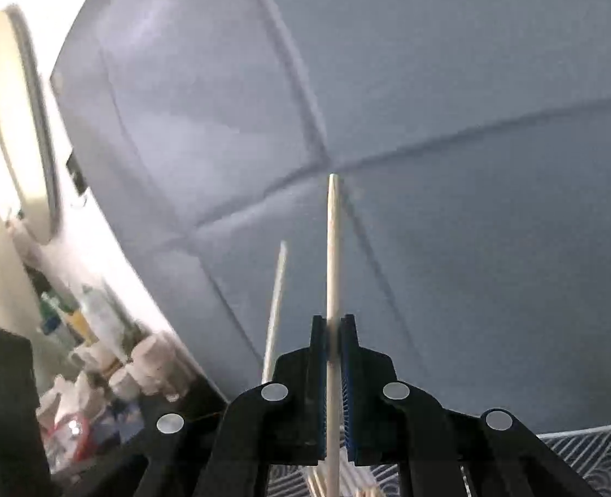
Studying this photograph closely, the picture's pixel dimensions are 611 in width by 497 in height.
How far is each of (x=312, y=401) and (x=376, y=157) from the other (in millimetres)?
150

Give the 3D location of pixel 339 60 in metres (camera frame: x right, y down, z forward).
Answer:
(0.019, -0.109, 0.173)

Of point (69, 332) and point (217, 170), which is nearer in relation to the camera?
point (217, 170)

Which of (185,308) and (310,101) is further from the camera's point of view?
(185,308)

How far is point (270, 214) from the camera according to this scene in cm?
25.8

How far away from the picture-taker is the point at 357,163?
0.656 ft

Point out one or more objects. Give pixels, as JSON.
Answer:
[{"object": "oval mirror", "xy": [22, 126]}]

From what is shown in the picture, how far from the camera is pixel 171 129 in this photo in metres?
0.269

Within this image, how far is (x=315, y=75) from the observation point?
185mm

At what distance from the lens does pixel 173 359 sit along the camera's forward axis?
508 millimetres

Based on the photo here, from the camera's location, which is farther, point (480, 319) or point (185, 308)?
point (185, 308)

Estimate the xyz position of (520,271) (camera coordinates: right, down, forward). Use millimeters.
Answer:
(134, 15, 179)

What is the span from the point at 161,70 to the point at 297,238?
0.624 feet

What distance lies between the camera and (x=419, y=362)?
262 mm

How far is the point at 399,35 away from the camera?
149 millimetres

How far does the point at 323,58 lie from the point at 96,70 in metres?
0.288

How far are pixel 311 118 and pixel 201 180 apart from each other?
0.126 metres

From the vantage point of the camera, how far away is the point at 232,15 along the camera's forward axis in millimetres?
190
